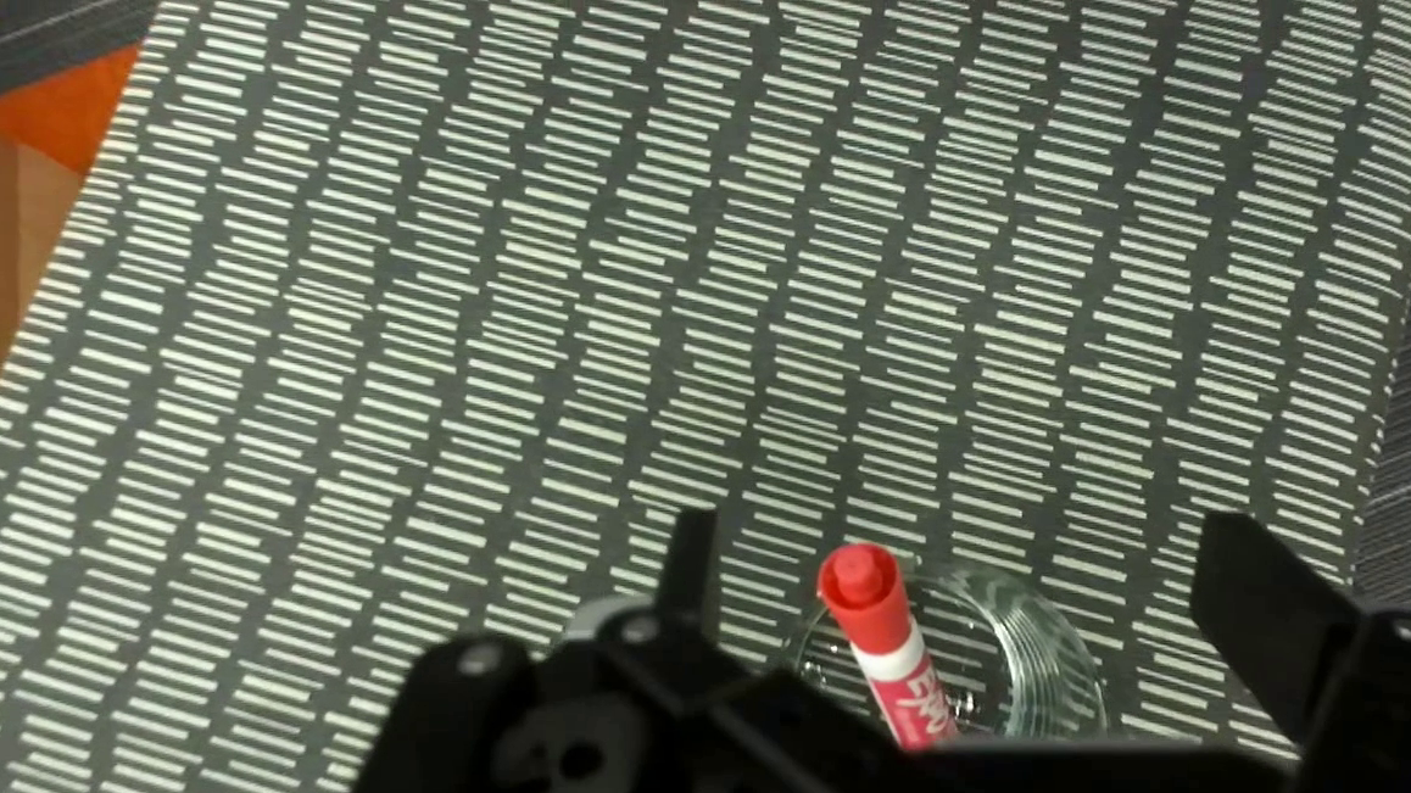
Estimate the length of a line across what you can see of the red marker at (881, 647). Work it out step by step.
Physical size ≈ 1.6 cm
Endpoints: (855, 658), (920, 632)
Size in the image = sqrt((920 - 855)^2 + (658 - 632)^2) = 70 px
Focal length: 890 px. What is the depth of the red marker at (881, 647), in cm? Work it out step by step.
Depth = focal length * physical size / size in the image = 890 * 1.6 / 70 = 20.3 cm
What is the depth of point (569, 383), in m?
0.309
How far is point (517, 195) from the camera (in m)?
0.319
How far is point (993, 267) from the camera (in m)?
0.310
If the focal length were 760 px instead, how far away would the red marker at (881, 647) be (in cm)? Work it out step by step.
Depth = focal length * physical size / size in the image = 760 * 1.6 / 70 = 17.4 cm
